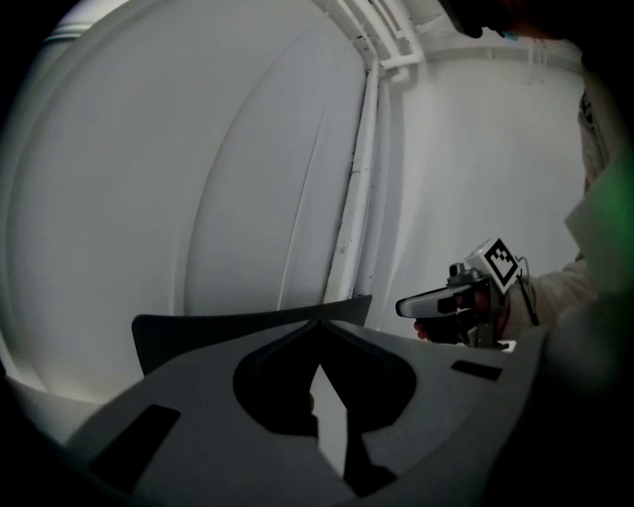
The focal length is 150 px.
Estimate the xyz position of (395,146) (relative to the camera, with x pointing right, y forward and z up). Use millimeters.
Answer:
(629, 986, 868)

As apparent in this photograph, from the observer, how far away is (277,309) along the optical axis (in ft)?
1.549

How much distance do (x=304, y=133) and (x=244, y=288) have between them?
541 millimetres

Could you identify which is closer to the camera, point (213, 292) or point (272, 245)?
point (213, 292)

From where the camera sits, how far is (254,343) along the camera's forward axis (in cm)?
6.0

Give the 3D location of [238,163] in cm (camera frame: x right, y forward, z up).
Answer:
(-19.9, 31.4, 22.0)

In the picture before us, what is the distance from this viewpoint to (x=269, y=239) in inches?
16.53

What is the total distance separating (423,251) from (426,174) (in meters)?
0.544

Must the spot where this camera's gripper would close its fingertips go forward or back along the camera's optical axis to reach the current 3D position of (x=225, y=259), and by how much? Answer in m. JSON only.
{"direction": "forward", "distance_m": 0.224}

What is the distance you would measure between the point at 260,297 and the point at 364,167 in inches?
25.75

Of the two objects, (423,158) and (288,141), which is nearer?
(288,141)

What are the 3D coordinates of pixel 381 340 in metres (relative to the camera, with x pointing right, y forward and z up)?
(0.030, 0.062, -0.042)

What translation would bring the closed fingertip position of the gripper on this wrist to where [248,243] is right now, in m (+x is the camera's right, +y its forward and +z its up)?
(-0.193, 0.263, 0.078)

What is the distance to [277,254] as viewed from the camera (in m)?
0.449

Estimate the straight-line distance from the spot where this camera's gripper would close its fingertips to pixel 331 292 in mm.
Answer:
524

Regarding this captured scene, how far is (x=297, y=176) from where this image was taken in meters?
0.454

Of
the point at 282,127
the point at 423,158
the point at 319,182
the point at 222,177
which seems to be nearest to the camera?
the point at 222,177

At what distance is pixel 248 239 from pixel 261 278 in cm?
12.1

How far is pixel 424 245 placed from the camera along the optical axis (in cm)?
82.3

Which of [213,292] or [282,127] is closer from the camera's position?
[213,292]

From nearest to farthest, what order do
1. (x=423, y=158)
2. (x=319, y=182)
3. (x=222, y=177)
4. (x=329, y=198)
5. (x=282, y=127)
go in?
(x=222, y=177) < (x=282, y=127) < (x=319, y=182) < (x=329, y=198) < (x=423, y=158)

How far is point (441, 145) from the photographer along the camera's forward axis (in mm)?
771

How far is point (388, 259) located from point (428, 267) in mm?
255

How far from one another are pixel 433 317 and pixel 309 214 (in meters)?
0.458

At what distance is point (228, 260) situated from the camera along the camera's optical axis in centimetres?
34.0

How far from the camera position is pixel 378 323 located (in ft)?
3.046

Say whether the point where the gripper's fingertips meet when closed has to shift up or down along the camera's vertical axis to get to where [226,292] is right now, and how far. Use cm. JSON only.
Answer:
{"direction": "down", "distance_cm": 5.0}
